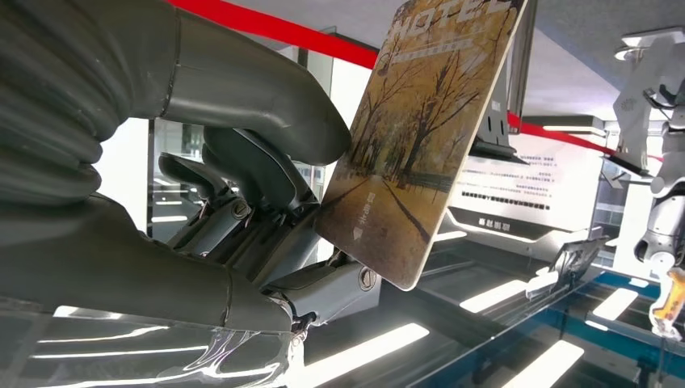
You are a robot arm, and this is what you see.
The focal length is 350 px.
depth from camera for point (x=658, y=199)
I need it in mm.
Roughly 1315 millimetres.
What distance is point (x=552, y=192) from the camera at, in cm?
It's roughly 667.8 centimetres from the lens.
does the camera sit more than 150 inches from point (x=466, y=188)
yes
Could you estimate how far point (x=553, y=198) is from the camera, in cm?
666.8 centimetres from the camera.
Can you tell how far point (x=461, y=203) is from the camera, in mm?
Around 7824 millimetres.
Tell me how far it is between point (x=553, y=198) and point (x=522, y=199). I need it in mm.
558 millimetres or so.
